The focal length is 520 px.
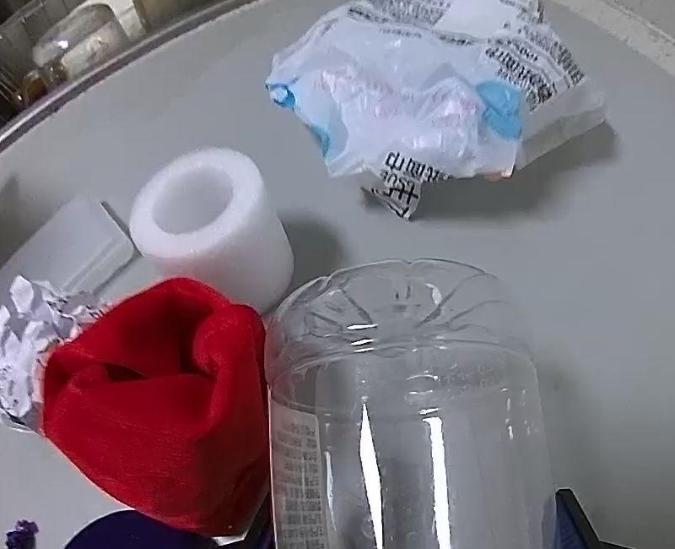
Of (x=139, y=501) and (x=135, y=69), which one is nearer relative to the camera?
(x=139, y=501)

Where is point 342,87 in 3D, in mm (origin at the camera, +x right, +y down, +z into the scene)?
(0, -65, 173)

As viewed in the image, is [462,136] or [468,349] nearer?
[468,349]

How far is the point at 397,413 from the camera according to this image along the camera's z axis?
0.306 feet

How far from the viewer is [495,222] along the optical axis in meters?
0.179

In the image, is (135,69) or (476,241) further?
(135,69)

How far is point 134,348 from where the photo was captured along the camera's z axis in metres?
0.116

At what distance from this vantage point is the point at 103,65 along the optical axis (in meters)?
0.286

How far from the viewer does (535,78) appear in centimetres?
15.2

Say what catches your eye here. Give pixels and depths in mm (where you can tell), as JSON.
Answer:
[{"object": "crumpled plastic bag", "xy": [435, 80], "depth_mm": 158}, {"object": "crumpled paper ball", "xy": [22, 341], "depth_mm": 135}, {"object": "clear plastic bottle", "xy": [408, 476]}, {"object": "red cloth", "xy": [157, 410], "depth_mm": 105}, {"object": "white foam cylinder", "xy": [212, 231], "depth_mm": 142}]

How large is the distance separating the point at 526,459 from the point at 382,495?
0.031 m

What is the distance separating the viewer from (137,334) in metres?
0.119

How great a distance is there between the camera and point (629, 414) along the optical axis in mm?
134

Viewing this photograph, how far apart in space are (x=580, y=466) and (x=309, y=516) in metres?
0.085

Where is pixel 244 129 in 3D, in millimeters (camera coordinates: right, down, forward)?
(-44, -67, 229)

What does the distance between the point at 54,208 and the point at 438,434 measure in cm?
21.9

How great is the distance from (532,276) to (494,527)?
0.100 meters

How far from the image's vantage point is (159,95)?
0.857 ft
